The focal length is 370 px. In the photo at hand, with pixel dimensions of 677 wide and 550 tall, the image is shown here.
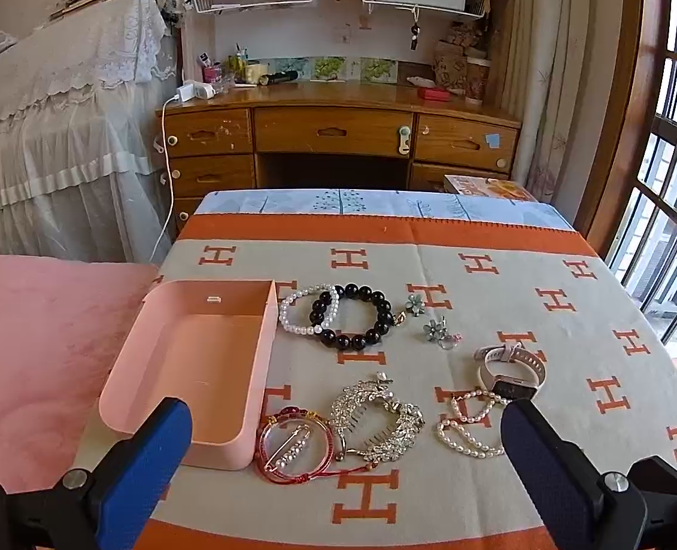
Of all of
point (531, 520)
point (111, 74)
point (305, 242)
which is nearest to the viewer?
point (531, 520)

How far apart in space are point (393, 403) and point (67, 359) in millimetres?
528

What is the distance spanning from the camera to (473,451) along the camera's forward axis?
0.258 meters

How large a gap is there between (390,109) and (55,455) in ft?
3.712

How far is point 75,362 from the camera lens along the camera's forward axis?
473 millimetres

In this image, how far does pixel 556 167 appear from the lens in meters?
1.000

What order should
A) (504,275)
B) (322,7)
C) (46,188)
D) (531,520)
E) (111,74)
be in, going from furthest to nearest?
(322,7), (46,188), (111,74), (504,275), (531,520)

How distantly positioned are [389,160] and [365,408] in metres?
1.007

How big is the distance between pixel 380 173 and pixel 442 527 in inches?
43.68

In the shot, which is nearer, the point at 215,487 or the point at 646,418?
the point at 215,487

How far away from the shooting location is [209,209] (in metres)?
0.584

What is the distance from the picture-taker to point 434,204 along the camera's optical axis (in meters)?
0.609

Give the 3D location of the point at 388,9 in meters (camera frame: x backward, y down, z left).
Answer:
(-1.235, -1.109, -0.201)

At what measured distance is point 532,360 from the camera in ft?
1.081

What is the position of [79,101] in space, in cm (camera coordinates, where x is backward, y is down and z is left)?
(-96.7, -63.6, 91.7)

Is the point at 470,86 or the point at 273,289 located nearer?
the point at 273,289

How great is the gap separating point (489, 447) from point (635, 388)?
0.681 feet

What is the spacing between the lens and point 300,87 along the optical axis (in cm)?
124.5

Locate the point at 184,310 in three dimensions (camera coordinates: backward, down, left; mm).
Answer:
(-371, 37, 165)

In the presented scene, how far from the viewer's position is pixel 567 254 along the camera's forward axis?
50.1cm

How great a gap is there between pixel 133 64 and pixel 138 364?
1.210 meters

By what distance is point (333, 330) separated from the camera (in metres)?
0.372

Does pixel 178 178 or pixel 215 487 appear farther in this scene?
pixel 178 178
